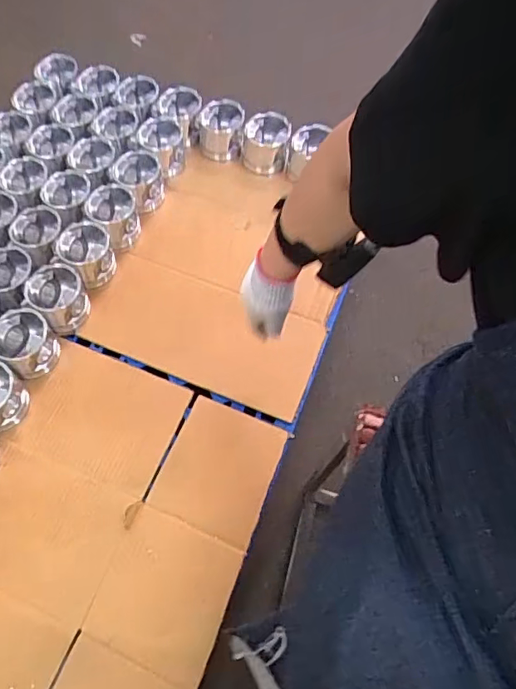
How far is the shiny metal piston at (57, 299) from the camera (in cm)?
88.8
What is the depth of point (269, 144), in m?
0.997
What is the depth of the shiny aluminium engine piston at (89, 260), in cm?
92.6
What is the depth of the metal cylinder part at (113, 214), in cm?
96.7
